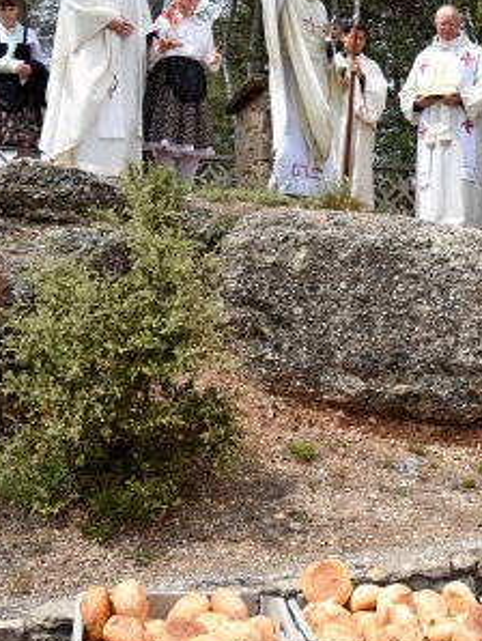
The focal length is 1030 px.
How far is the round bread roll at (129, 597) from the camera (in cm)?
252.5
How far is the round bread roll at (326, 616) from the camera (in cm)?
250.9
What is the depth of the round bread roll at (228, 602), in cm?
253.9
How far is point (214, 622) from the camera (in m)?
2.42
